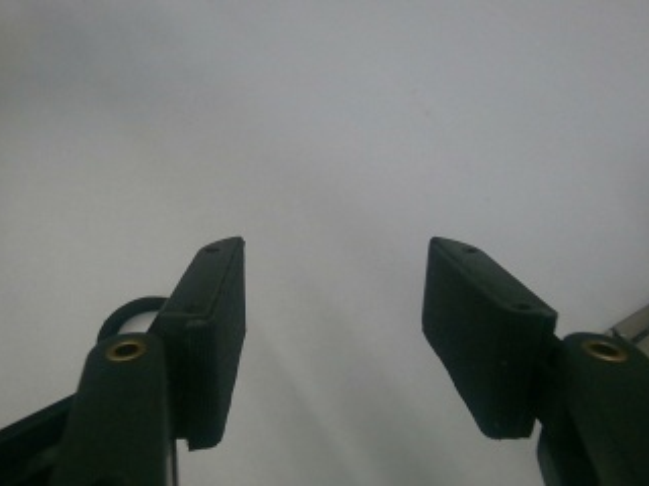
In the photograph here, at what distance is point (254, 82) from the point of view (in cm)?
27.5

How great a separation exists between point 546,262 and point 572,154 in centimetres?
7.0

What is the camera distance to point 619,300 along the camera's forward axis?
188 millimetres

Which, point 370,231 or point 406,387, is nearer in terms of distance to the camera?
point 406,387

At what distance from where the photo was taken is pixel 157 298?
7.54 inches

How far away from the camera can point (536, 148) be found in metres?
0.24

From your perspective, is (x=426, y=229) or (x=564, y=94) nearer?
(x=426, y=229)

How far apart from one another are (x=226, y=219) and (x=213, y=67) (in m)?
0.13

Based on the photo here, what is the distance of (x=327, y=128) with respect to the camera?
25.0 cm

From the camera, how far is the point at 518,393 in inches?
2.95

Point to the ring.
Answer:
[128,314]

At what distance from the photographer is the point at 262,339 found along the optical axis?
18.1 cm

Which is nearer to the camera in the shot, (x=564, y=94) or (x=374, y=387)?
(x=374, y=387)

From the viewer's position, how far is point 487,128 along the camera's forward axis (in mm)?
246

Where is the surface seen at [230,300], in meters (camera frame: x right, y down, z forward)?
(-0.018, 0.011, 0.083)

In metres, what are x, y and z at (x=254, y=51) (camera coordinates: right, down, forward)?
(-0.047, -0.129, 0.294)

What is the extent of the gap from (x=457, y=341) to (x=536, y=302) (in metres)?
0.02

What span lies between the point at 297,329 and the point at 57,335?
105 millimetres
